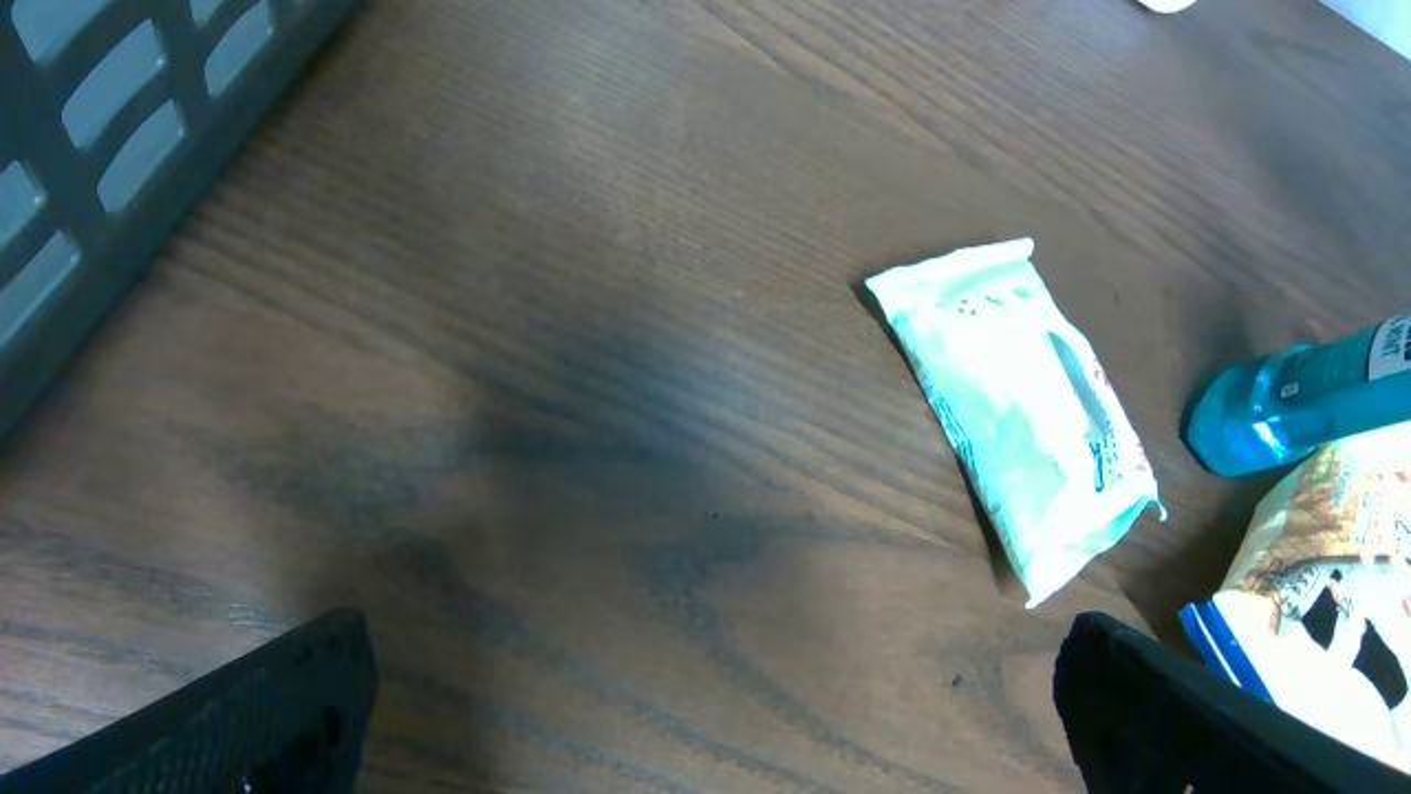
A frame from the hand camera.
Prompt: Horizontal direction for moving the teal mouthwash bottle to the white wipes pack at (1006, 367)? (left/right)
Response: left

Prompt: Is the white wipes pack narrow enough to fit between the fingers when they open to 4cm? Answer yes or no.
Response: no

